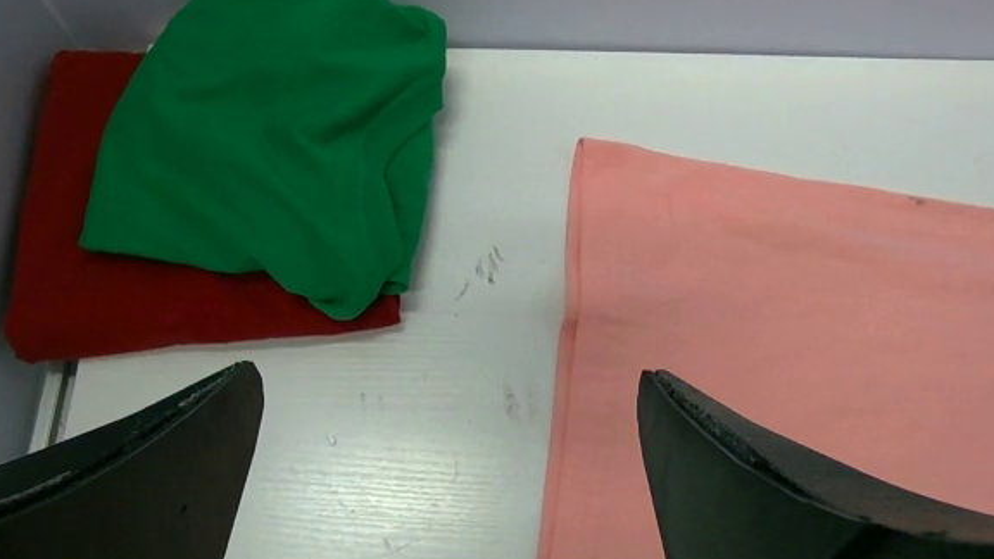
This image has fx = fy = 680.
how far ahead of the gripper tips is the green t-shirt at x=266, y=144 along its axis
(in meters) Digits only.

0.224

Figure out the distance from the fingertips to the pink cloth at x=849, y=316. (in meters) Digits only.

0.363

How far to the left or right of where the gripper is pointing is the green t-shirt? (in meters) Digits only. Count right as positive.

-0.113

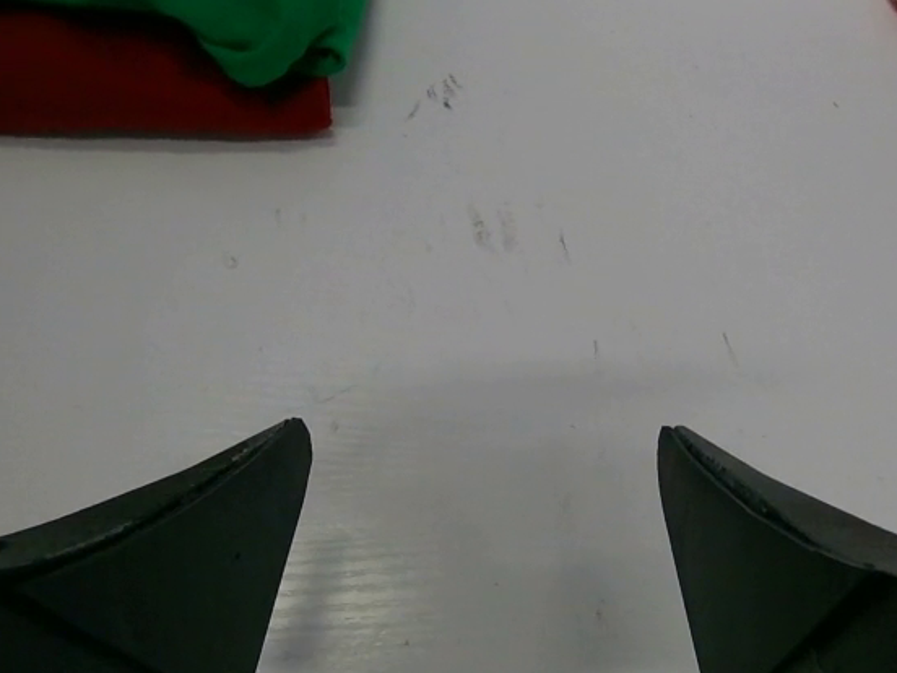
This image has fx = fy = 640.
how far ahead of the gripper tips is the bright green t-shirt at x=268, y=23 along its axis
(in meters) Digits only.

0.173

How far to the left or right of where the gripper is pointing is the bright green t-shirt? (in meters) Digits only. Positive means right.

-0.088

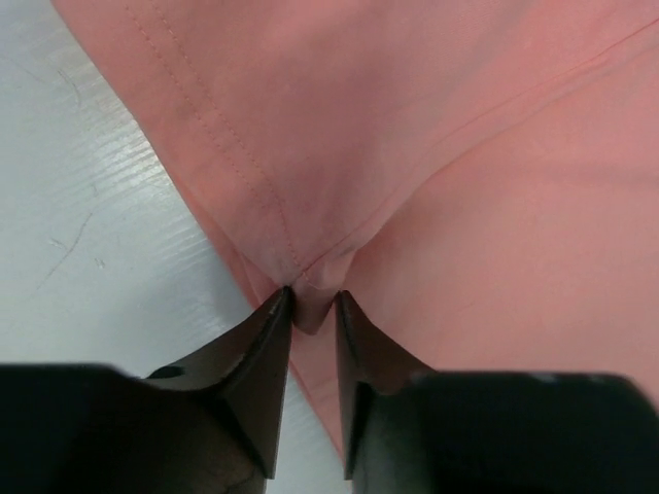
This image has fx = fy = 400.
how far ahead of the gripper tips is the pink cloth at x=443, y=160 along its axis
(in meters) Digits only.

0.045

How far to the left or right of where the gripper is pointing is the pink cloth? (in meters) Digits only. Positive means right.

+0.050

